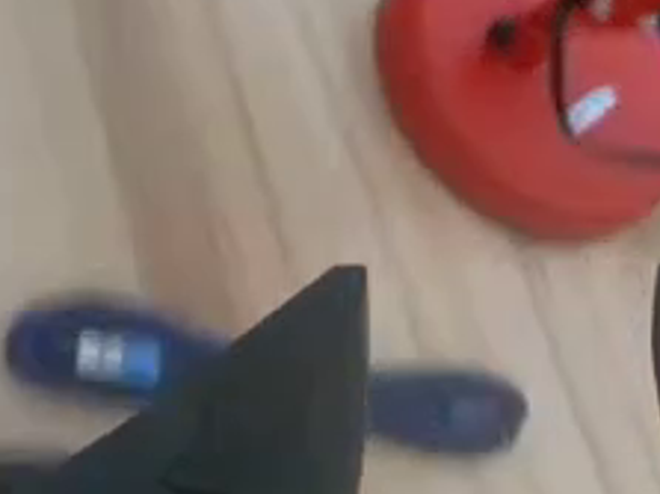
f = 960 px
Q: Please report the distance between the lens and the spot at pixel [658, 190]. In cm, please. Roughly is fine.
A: 39cm
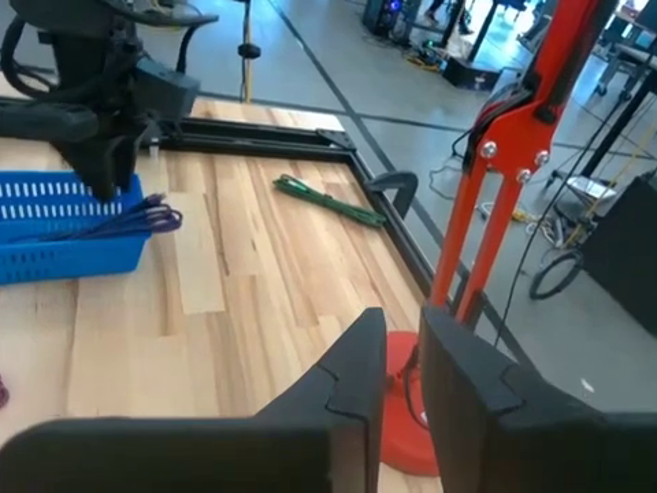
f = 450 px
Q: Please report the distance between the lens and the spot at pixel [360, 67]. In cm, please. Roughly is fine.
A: 402cm
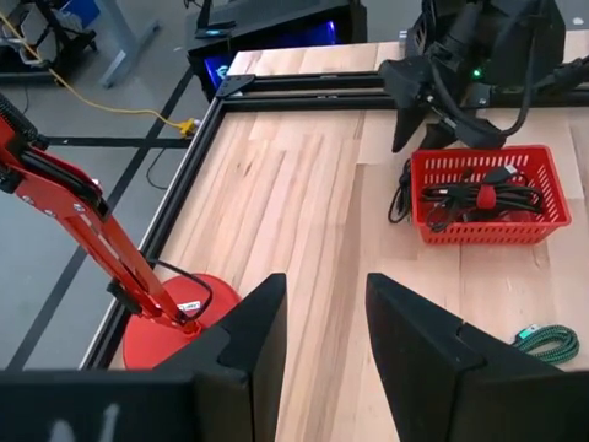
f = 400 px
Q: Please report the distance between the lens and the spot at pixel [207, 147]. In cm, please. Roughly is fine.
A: 67cm
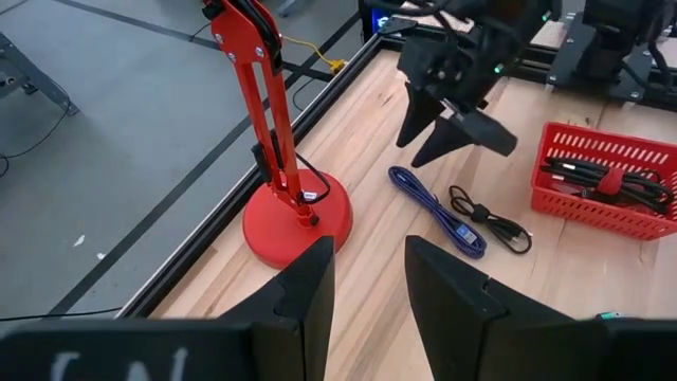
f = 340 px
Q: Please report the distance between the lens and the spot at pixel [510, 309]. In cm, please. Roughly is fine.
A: 6cm
